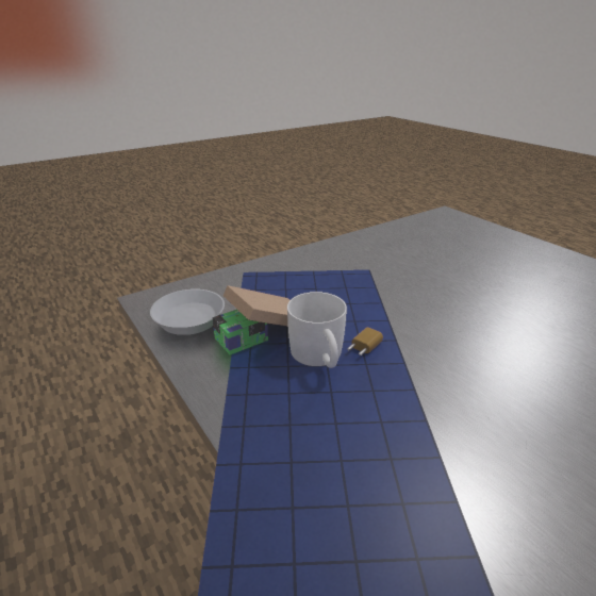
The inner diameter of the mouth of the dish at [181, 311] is 4.4 inches.
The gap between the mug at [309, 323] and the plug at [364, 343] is 0.3 inches.
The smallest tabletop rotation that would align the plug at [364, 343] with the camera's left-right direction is 51 degrees.
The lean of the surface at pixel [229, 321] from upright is 90 degrees.
